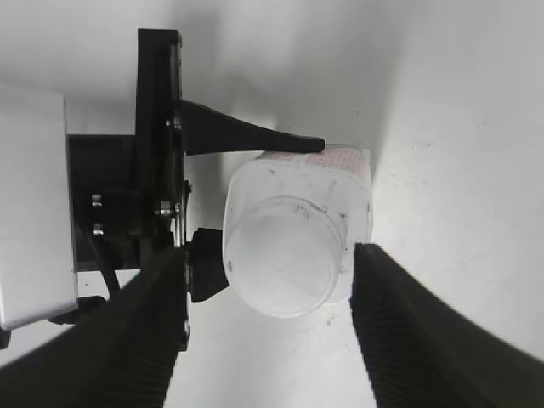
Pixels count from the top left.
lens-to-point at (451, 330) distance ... 7.7 centimeters.
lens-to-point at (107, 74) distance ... 27.7 centimeters.
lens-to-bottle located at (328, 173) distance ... 16.4 centimeters.
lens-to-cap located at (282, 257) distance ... 14.1 centimeters.
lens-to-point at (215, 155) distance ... 27.5 centimeters.
